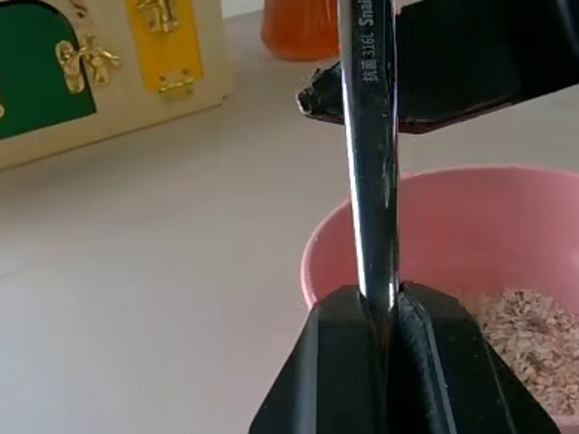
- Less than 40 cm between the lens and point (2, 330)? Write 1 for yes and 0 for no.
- 1
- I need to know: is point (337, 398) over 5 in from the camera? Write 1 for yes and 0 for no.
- 0
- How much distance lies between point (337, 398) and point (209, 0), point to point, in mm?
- Best guess: 434 mm.
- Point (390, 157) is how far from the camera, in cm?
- Somewhere near 10.5 cm.
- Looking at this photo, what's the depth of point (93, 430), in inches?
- Maybe 7.8 in.
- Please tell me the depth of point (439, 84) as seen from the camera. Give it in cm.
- 13.8 cm from the camera.
